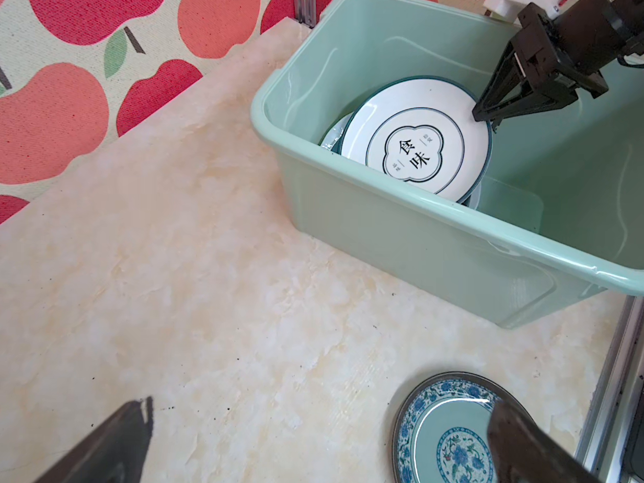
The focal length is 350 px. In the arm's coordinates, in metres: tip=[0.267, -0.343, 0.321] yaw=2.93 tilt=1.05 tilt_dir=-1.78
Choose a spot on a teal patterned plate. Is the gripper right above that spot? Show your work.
Teal patterned plate: pixel (441, 457)
Where the gripper would land: (320, 450)
Offset right in the image ≈ 0.119 m
Offset up in the image ≈ -0.005 m
Image right, in the arm's axes = (cos(yaw), sin(yaw)) = (cos(2.93), sin(2.93)) = (-0.978, 0.210)
Image up, in the arm's axes = (-sin(yaw), cos(yaw)) = (-0.210, -0.978)
Move = offset right × image right + offset up × image up = 0.119 × (-0.978, 0.210) + (-0.005) × (-0.210, -0.978) = (-0.115, 0.030) m
New position = tip + move = (0.267, -0.343) + (-0.115, 0.030) = (0.152, -0.313) m
Distance to move = √((-0.115)² + 0.030²) = 0.119 m
Lined up (within 0.02 m)? 0.119 ≥ 0.02, so no
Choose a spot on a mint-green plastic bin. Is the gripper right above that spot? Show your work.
Mint-green plastic bin: pixel (570, 254)
Where the gripper would land: (320, 450)
Offset right in the image ≈ 0.177 m
Offset up in the image ≈ 0.105 m
Image right, in the arm's axes = (cos(yaw), sin(yaw)) = (cos(2.93), sin(2.93)) = (-0.978, 0.210)
Image up, in the arm's axes = (-sin(yaw), cos(yaw)) = (-0.210, -0.978)
Move = offset right × image right + offset up × image up = 0.177 × (-0.978, 0.210) + 0.105 × (-0.210, -0.978) = (-0.195, -0.066) m
New position = tip + move = (0.267, -0.343) + (-0.195, -0.066) = (0.072, -0.409) m
Distance to move = √((-0.195)² + (-0.066)²) = 0.206 m
Lined up (within 0.02 m)? 0.206 ≥ 0.02, so no
